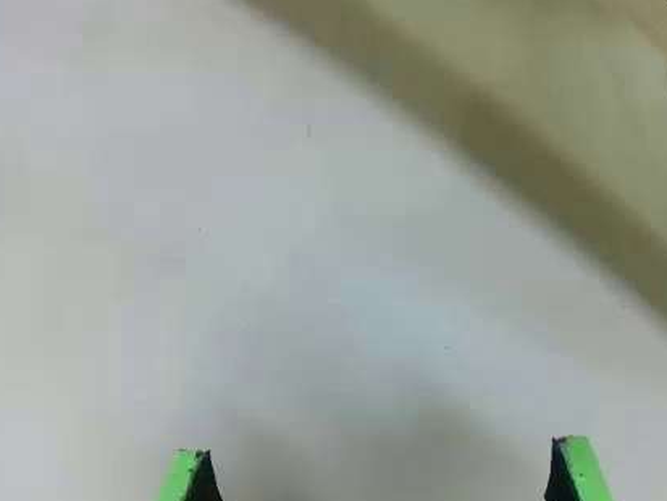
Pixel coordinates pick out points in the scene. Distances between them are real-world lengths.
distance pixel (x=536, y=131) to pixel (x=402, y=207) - 7.7 cm
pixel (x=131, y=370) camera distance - 23.9 cm
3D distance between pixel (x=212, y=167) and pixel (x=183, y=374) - 9.1 cm
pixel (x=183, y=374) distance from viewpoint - 24.0 cm
